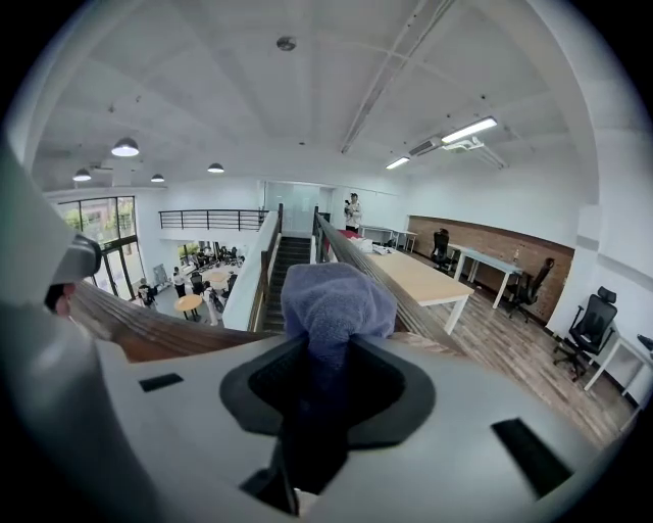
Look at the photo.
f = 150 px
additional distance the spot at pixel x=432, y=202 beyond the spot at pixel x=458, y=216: 3.4 feet
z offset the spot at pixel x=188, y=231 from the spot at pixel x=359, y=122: 8.9 feet
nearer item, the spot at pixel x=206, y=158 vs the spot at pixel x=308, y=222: The spot at pixel x=206, y=158
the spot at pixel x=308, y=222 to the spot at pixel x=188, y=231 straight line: 19.6 feet
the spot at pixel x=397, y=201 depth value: 19.9 feet
